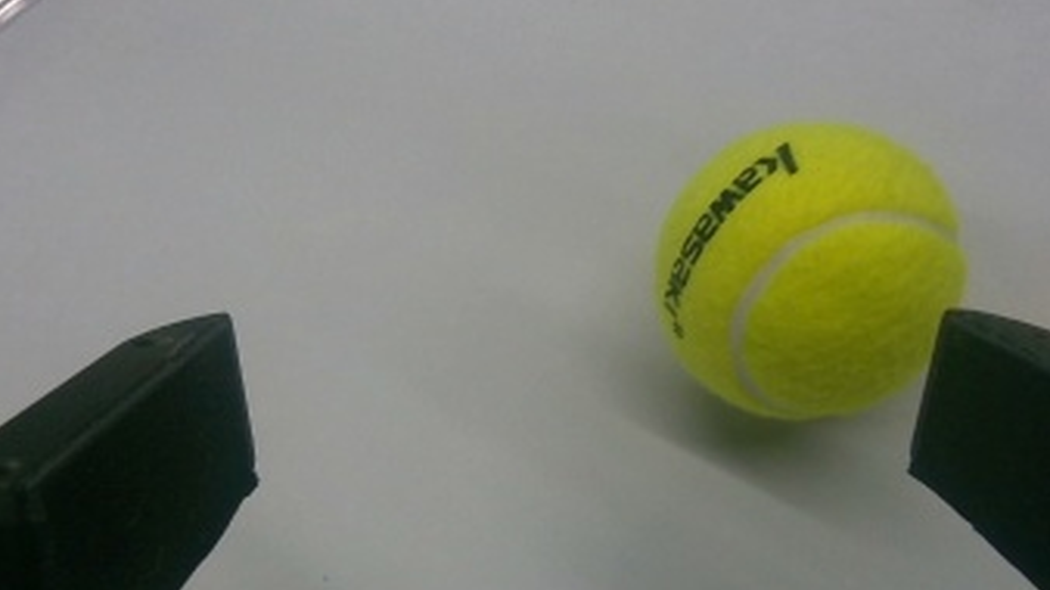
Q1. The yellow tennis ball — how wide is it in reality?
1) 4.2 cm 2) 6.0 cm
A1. 2) 6.0 cm

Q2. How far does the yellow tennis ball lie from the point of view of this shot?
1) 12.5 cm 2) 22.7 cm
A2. 1) 12.5 cm

